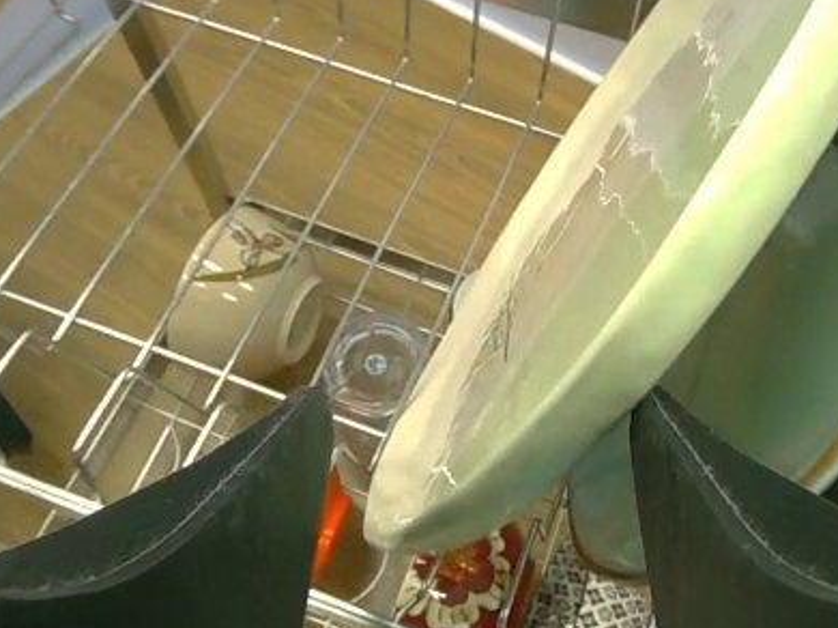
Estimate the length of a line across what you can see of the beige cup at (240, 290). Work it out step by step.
Physical size ≈ 8.5 cm
Endpoints: (197, 269), (316, 329)
Size in pixels = √((316 − 197)² + (329 − 269)²) = 133 px
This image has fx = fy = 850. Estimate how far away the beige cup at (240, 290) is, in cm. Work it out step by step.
Depth = focal length × physical size / size in pixels = 850 × 8.5 / 133 = 54.3 cm
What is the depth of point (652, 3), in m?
0.323
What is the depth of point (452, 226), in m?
0.705
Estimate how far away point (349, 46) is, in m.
0.793
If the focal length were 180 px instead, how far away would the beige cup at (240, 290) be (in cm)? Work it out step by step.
Depth = focal length × physical size / size in pixels = 180 × 8.5 / 133 = 11.5 cm
